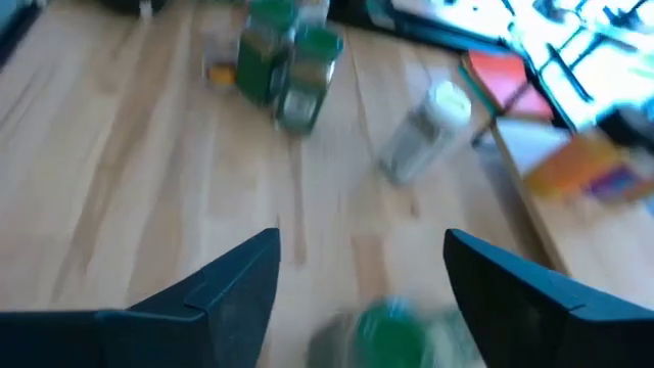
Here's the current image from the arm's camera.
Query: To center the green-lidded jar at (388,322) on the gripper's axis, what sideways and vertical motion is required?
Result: 18 mm right, 69 mm down
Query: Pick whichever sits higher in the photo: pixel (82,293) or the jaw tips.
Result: the jaw tips
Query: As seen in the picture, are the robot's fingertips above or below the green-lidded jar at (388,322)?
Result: above
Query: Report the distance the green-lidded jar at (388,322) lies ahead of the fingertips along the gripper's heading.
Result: around 38 mm
